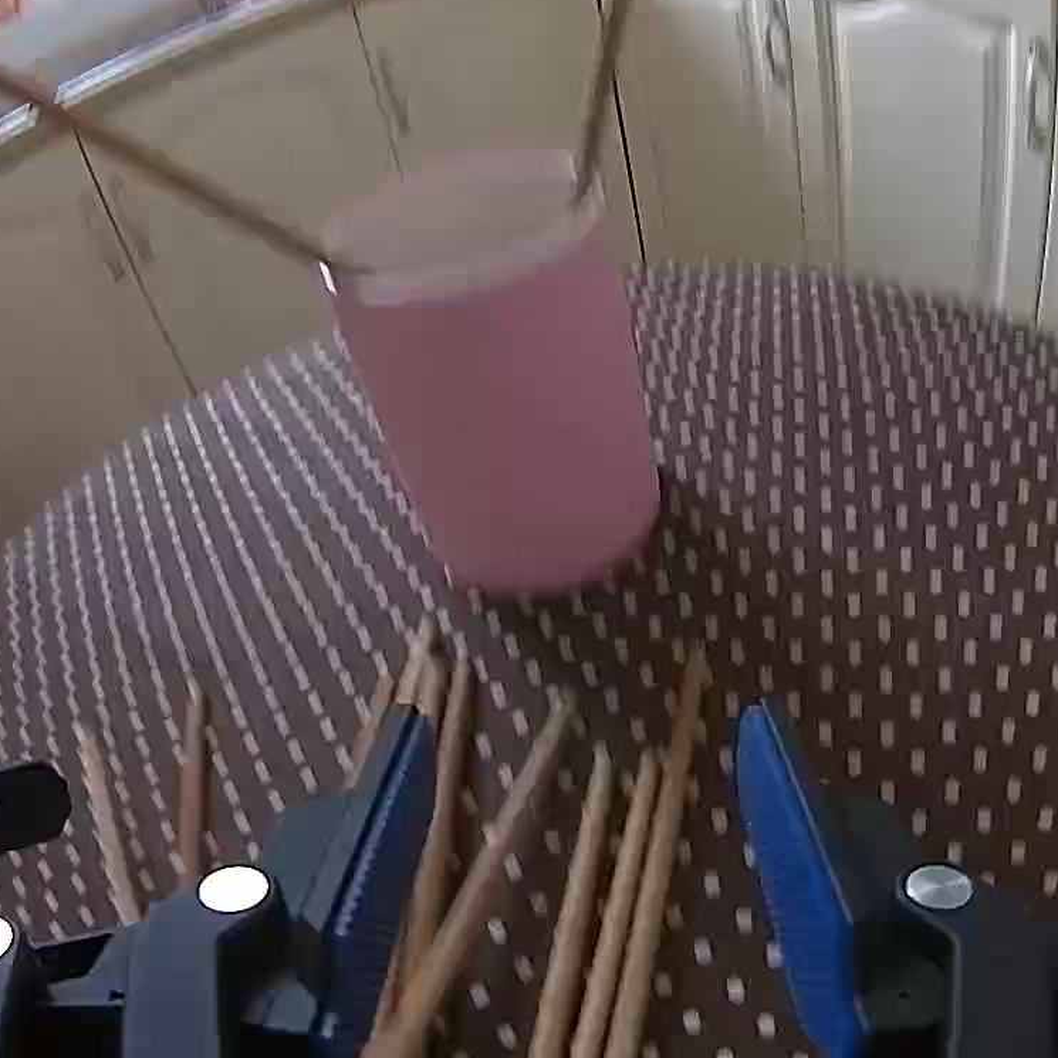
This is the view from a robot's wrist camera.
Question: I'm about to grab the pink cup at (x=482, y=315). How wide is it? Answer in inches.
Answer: 2.9 inches, roughly.

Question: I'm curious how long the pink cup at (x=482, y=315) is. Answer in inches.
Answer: About 5.3 inches, I think.

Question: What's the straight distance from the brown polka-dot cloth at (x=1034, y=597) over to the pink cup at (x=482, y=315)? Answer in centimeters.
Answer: Close to 17.2 centimeters.

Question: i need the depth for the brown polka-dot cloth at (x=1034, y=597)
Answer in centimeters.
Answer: Close to 22.9 centimeters.

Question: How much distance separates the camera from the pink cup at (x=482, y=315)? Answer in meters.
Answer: The depth is 0.203 meters.

